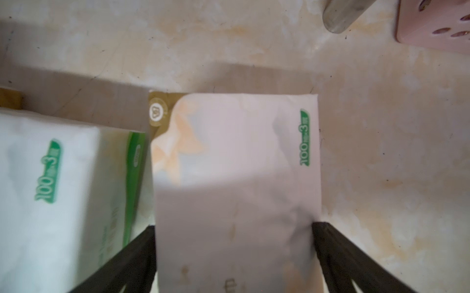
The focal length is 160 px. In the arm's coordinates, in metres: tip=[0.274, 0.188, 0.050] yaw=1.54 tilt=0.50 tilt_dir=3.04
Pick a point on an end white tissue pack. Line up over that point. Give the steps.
End white tissue pack: at (71, 164)
Where the gripper would land: (235, 211)
Gap right in the image ≈ -0.081 m
Gap up in the image ≈ 0.041 m
Image right, in the arm's axes = (cos(yaw), sin(yaw)) = (cos(1.54), sin(1.54)) = (0.031, 1.000)
Image up, in the arm's axes = (-sin(yaw), cos(yaw)) = (-1.000, 0.031)
Move = gap right * image right + gap up * image up = -0.081 * (0.031, 1.000) + 0.041 * (-1.000, 0.031) = (-0.044, -0.080) m
Goal = tip + move = (0.274, 0.188) + (-0.044, -0.080) = (0.230, 0.108) m
Length of the move = sqrt((-0.044)^2 + (-0.080)^2) = 0.091 m
Already lined up (within 0.02 m)? 0.091 >= 0.02, so no
